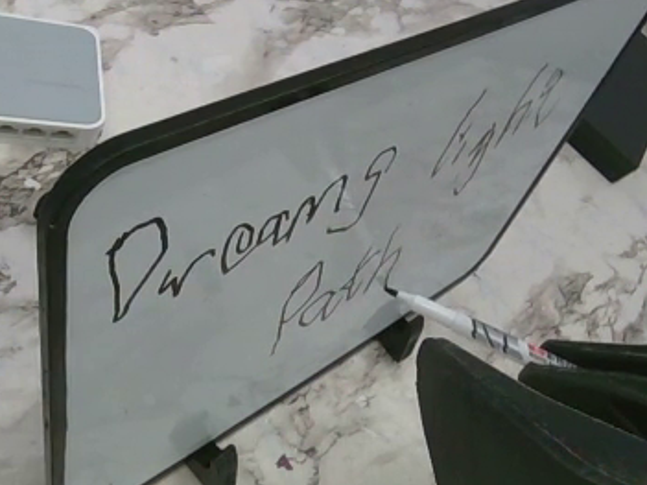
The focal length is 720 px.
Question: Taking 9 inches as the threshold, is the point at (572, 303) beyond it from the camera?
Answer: yep

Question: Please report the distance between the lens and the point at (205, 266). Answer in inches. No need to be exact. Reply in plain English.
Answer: The range from the camera to the point at (205, 266) is 8 inches.

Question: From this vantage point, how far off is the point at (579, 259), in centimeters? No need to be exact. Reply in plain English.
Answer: The z-distance from the camera to the point at (579, 259) is 55 centimeters.

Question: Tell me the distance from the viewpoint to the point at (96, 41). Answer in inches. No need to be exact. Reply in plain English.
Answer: The point at (96, 41) is at a depth of 16 inches.

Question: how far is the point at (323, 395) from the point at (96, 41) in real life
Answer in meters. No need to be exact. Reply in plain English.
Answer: Measured in 3D, the distance from the point at (96, 41) to the point at (323, 395) is 0.23 meters.

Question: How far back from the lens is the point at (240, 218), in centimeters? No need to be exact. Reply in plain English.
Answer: From the viewpoint of this photo, the point at (240, 218) is 20 centimeters away.

